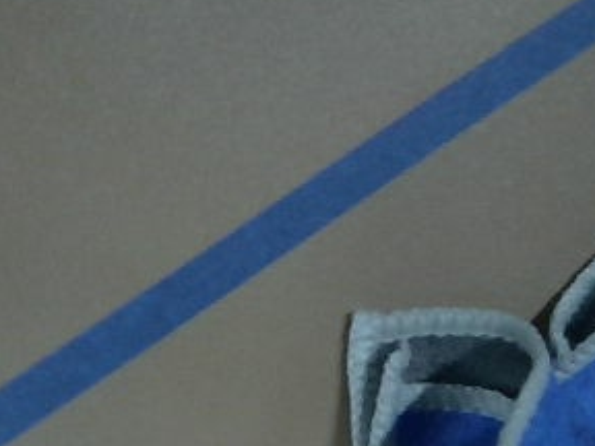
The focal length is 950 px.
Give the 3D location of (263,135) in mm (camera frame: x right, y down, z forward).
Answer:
(-7, -17, 191)

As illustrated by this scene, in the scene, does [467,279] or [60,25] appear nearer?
[60,25]

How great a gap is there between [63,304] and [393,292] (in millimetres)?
67

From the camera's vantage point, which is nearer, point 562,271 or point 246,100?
point 246,100

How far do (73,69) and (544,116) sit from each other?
0.10 meters

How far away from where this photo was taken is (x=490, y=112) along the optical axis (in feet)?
0.66

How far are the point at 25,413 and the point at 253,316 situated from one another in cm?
4.7

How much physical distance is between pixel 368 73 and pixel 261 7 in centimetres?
2.5

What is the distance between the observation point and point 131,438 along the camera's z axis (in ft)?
0.64

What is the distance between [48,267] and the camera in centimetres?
18.6

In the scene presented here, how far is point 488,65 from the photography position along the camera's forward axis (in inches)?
7.81

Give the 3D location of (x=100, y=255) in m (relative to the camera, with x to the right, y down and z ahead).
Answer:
(-0.038, 0.006, 0.188)

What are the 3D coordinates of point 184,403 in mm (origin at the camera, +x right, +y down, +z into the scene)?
(-23, 37, 197)

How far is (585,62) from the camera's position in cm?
20.4

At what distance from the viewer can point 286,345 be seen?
7.85 inches

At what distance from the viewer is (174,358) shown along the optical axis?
19.5 centimetres

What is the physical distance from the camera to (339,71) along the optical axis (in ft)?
0.63

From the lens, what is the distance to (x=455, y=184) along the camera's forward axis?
0.661 ft

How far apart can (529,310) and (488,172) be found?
3.4 cm

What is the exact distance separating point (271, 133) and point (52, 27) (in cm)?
4.4
